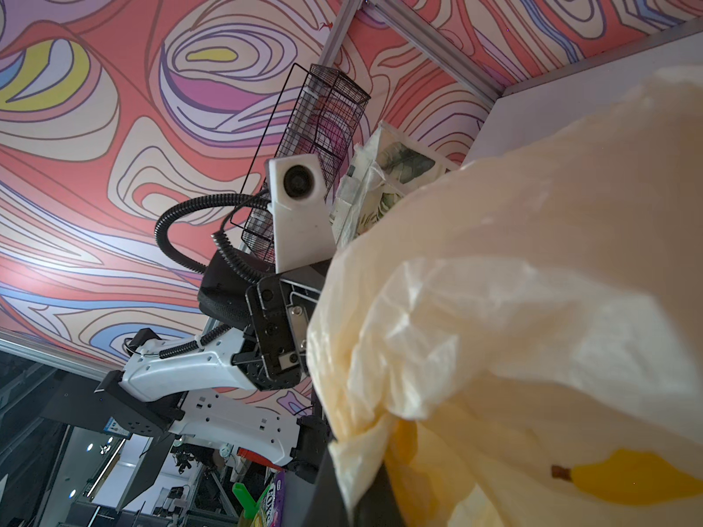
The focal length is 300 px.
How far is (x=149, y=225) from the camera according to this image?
2.286ft

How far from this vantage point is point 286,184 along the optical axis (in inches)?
7.79

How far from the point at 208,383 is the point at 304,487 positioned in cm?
54.5

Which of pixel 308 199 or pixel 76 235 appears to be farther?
pixel 76 235

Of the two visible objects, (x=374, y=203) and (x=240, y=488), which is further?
(x=240, y=488)

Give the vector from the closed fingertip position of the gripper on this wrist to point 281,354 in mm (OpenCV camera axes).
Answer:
(-49, 10, 115)

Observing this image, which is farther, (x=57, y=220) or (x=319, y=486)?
(x=57, y=220)

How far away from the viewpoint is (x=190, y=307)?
763mm

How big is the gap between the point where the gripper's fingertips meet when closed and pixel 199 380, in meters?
0.327

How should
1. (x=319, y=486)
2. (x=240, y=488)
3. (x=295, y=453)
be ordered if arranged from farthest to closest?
1. (x=240, y=488)
2. (x=295, y=453)
3. (x=319, y=486)

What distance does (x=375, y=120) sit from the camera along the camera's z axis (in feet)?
2.317

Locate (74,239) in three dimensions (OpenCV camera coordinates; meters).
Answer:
(-0.636, -0.053, 0.681)

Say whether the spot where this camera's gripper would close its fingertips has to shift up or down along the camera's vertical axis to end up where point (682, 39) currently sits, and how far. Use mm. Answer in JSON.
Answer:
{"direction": "up", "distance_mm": 295}

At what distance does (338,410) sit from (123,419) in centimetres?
45.5

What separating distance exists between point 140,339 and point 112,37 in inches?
22.82

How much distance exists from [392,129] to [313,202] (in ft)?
0.722

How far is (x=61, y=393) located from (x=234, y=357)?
2.859 feet

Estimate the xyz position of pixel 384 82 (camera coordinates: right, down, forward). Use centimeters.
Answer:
(7.7, -39.7, 68.6)

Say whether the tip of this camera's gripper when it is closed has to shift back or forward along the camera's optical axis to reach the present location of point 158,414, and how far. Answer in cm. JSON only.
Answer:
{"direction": "forward", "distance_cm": 31.4}

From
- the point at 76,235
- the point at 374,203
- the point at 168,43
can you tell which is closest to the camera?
the point at 374,203

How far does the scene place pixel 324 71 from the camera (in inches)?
24.85

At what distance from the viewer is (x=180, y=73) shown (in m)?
0.623

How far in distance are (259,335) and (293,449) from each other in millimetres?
378

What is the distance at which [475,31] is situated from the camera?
23.09 inches

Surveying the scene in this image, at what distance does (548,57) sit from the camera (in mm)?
535

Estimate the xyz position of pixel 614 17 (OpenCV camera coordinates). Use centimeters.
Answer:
(36.9, -32.2, 40.8)

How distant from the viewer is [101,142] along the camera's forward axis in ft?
2.087
